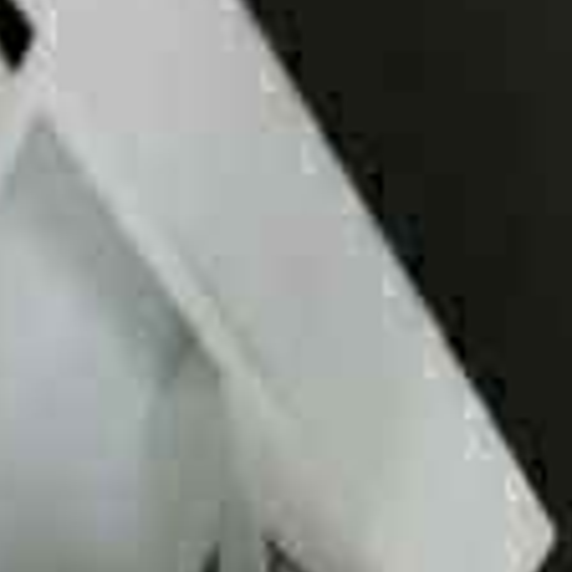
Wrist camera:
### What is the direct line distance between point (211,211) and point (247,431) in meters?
0.019

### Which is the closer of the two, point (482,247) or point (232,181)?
point (232,181)

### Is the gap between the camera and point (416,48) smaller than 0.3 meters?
yes

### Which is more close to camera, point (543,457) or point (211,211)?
point (211,211)

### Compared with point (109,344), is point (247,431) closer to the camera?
yes

